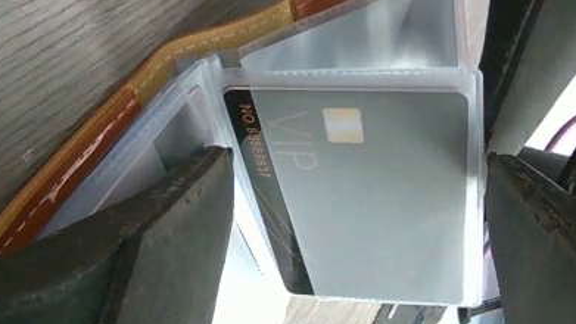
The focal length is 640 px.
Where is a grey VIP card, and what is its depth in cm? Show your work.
Location: (355, 152)
Edges: (255, 193), (473, 197)
Apparent span = sqrt((473 - 255)**2 + (197 - 193)**2) = 218 px
Real span ~ 5.5 cm
Distance from the camera = focal length * real span / apparent span = 640 * 5.5 / 218 = 16.1 cm
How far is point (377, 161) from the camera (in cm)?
14.9
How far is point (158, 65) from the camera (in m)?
0.135
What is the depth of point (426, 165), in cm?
14.8
